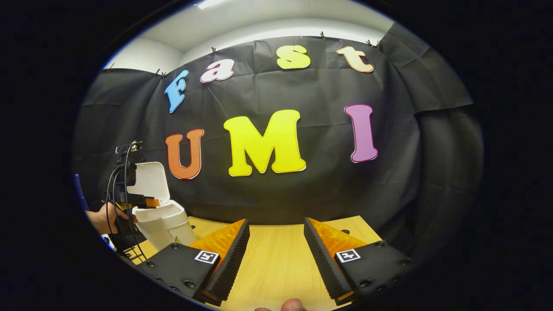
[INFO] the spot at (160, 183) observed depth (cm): 42.1
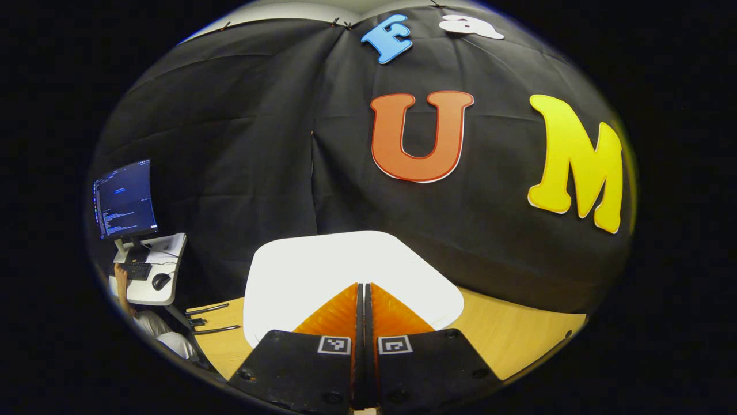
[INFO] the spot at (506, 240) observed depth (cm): 33.4
